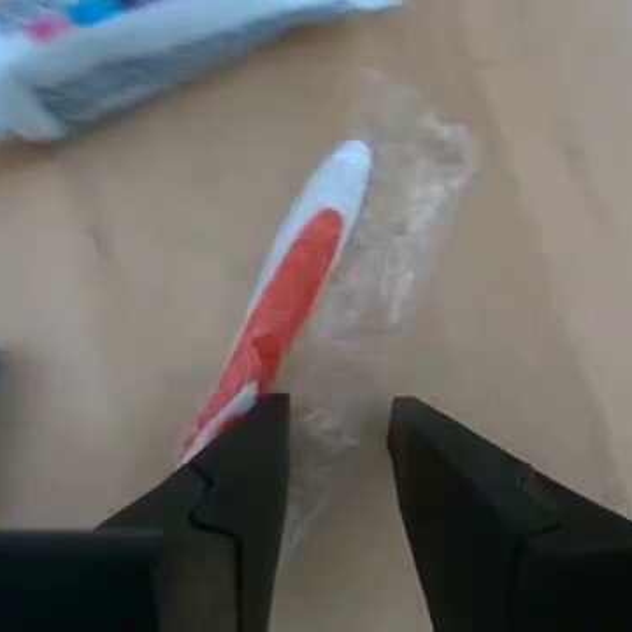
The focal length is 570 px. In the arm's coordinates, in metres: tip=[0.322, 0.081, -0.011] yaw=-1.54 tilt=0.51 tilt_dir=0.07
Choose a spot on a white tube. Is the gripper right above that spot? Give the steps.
White tube: pixel (95, 62)
Where the gripper would land: (353, 417)
Error right in the image ≈ -0.046 m
Error up in the image ≈ 0.063 m
Image right, in the arm's axes = (cos(yaw), sin(yaw)) = (cos(-1.54), sin(-1.54)) = (0.031, -1.000)
Image up, in the arm's axes = (-sin(yaw), cos(yaw)) = (1.000, 0.031)
Move = error right × image right + error up × image up = -0.046 × (0.031, -1.000) + 0.063 × (1.000, 0.031) = (0.062, 0.048) m
New position = tip + move = (0.322, 0.081) + (0.062, 0.048) = (0.384, 0.129) m
Distance to move = √(0.062² + 0.048²) = 0.078 m
Lined up (within 0.02 m)? 0.078 ≥ 0.02, so no
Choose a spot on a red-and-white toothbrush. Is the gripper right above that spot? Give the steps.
Red-and-white toothbrush: pixel (288, 290)
Where the gripper would land: (353, 417)
Error right in the image ≈ -0.012 m
Error up in the image ≈ 0.023 m
Image right, in the arm's axes = (cos(yaw), sin(yaw)) = (cos(-1.54), sin(-1.54)) = (0.031, -1.000)
Image up, in the arm's axes = (-sin(yaw), cos(yaw)) = (1.000, 0.031)
Move = error right × image right + error up × image up = -0.012 × (0.031, -1.000) + 0.023 × (1.000, 0.031) = (0.023, 0.013) m
New position = tip + move = (0.322, 0.081) + (0.023, 0.013) = (0.345, 0.094) m
Distance to move = √(0.023² + 0.013²) = 0.026 m
Lined up (within 0.02 m)? 0.026 ≥ 0.02, so no
